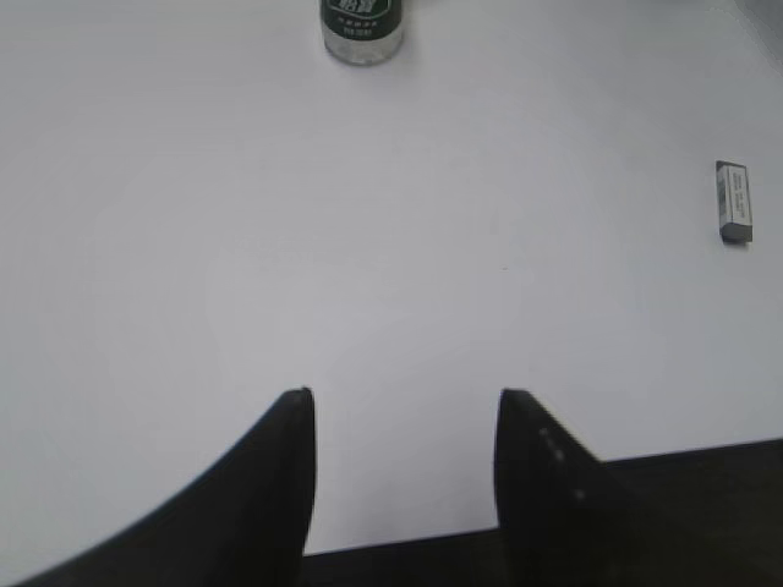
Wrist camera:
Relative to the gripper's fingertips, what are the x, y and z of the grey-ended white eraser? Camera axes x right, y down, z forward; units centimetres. (21.7, -9.3, 27.0)
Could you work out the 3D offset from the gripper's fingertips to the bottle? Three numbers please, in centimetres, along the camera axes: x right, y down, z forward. (-2.2, -19.3, 28.3)
